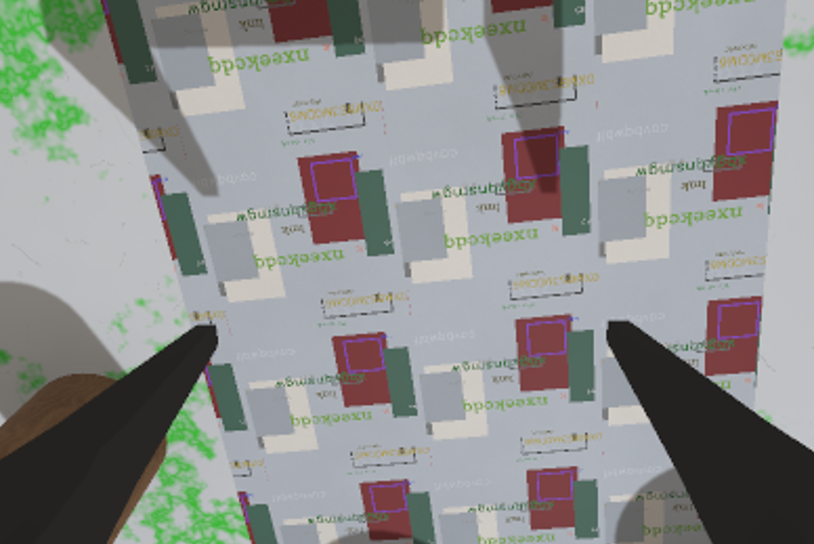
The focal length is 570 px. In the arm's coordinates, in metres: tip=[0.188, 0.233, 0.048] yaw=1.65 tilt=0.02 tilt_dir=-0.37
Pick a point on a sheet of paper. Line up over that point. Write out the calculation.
Sheet of paper: at (462, 137)
Going straight down, the gripper lands at: (414, 264)
Offset right in the picture: about 0.017 m
Offset up in the picture: about 0.046 m
Picture right, in the arm's axes = (cos(yaw), sin(yaw)) = (cos(1.65), sin(1.65)) = (-0.079, 0.997)
Picture up, in the arm's axes = (-sin(yaw), cos(yaw)) = (-0.997, -0.079)
Move = offset right * picture right + offset up * picture up = 0.017 * (-0.079, 0.997) + 0.046 * (-0.997, -0.079) = (-0.047, 0.013) m
New position = tip + move = (0.188, 0.233) + (-0.047, 0.013) = (0.141, 0.246) m
Distance to move = sqrt((-0.047)^2 + 0.013^2) = 0.049 m
Lined up already (within 0.02 m)? 0.049 >= 0.02, so no
